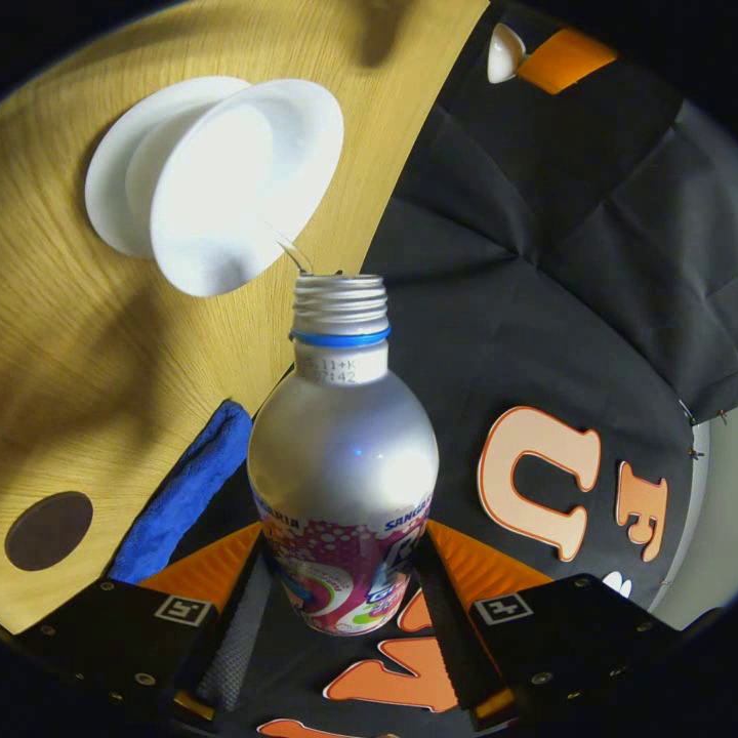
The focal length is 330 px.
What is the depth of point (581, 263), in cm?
53.4
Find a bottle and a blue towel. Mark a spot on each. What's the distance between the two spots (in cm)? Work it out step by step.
Bottle: at (340, 447), depth ≈ 8.2 cm
Blue towel: at (212, 457), depth ≈ 29.1 cm
Offset across the image ≈ 14.2 cm
Depth offset = 29.1 - 8.2 = 20.9 cm
Total distance = √(offset across the image² + depth offset²) = √(14.2² + 20.9²) = 25.3 cm
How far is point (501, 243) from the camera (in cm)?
58.2
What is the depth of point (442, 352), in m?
0.605
